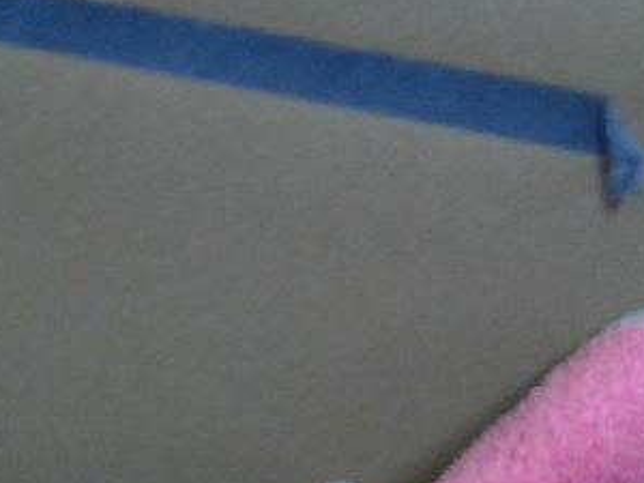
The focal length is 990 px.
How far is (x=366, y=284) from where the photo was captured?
6.62 inches

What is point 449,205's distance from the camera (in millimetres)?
167

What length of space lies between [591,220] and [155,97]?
75mm

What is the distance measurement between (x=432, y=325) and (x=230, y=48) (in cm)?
5.7

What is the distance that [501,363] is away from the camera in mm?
170

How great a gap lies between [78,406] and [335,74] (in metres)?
0.07

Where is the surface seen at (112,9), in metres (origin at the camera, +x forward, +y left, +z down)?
(0.162, 0.034, -0.038)

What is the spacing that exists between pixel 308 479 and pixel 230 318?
0.03m

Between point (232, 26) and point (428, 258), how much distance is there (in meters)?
0.05

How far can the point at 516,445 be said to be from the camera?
0.16 m

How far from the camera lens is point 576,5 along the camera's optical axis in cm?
16.4

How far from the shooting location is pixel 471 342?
0.17m

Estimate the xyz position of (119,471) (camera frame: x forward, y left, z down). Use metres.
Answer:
(0.170, 0.036, 0.040)

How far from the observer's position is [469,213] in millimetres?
167

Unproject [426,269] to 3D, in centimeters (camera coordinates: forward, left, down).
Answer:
(16.8, -1.7, 0.5)

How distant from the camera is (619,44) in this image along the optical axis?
6.50 inches

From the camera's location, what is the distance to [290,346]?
16.9 cm
